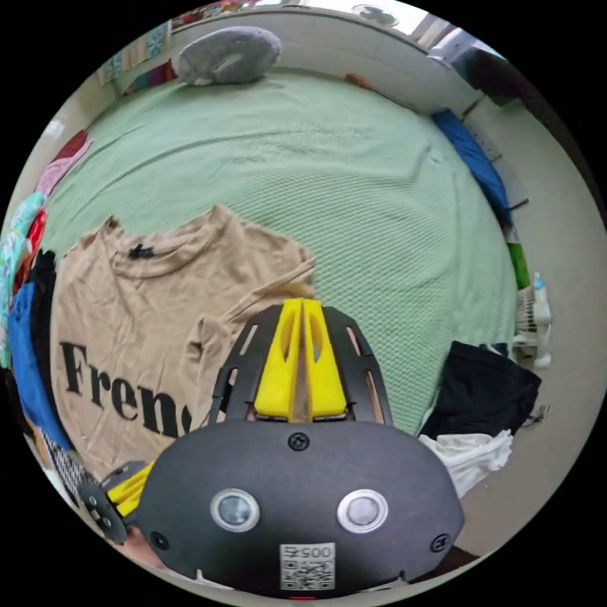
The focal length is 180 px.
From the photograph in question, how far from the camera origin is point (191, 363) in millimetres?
153

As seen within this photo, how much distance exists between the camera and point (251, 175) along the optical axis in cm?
19.3

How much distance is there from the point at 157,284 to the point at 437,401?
14.39 inches

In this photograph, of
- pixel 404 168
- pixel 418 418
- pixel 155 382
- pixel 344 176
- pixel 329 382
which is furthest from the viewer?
pixel 404 168

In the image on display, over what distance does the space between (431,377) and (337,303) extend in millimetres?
171

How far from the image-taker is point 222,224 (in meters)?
0.17

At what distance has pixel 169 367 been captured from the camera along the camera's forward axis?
0.15 m

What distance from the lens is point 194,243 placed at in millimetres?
166

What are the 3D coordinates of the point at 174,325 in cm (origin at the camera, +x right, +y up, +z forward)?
(-13.6, -2.1, 15.6)

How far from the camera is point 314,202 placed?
0.20m

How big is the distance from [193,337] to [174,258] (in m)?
0.09

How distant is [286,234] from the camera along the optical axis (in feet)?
0.62

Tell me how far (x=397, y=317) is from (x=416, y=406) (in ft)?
0.41

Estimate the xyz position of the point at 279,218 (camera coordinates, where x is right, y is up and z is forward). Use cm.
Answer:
(-2.9, 10.2, 18.9)

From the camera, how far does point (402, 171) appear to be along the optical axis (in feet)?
0.84

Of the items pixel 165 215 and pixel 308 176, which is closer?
pixel 165 215

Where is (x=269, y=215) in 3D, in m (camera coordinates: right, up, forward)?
(-0.041, 0.105, 0.188)

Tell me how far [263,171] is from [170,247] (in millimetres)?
157

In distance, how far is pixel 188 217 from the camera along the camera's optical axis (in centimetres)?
17.0

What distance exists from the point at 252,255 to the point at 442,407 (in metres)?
0.29

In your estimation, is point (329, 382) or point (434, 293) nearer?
point (329, 382)

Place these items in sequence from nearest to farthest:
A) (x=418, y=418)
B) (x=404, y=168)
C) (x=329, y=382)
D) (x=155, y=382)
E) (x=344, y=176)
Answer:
(x=329, y=382)
(x=155, y=382)
(x=418, y=418)
(x=344, y=176)
(x=404, y=168)
